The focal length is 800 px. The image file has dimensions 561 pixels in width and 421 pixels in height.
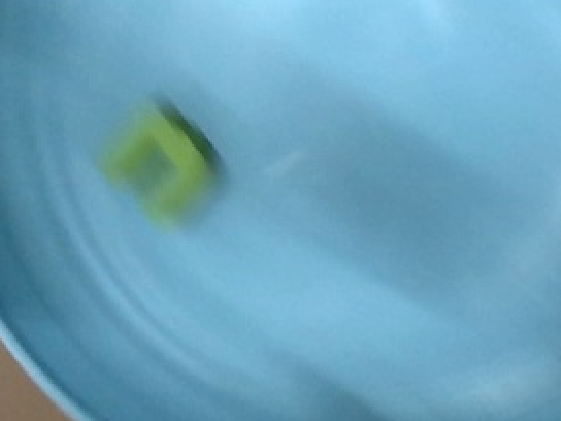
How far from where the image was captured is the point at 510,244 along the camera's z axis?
19.5cm

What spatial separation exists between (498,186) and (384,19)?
4.9 cm

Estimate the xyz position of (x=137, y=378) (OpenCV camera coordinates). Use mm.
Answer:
(-35, 43, 217)

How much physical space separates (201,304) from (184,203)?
1.08 inches

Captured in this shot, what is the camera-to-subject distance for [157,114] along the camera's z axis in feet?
0.668

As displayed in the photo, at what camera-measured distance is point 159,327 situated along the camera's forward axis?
21.8 cm

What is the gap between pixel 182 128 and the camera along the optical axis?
8.02 inches

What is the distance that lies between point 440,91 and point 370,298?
0.056 m

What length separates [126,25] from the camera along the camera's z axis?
20.1 cm

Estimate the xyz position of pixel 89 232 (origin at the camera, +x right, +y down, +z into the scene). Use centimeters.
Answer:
(-4.7, 0.5, 21.5)

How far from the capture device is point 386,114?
7.61 inches

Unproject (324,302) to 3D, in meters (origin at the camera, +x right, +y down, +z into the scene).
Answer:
(0.012, 0.024, 0.210)

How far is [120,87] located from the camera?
0.678 ft

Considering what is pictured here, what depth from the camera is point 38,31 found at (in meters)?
0.201

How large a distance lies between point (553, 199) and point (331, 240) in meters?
0.057

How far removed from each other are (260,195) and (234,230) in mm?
12

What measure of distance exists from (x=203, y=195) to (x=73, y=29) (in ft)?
0.164

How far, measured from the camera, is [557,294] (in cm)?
19.4
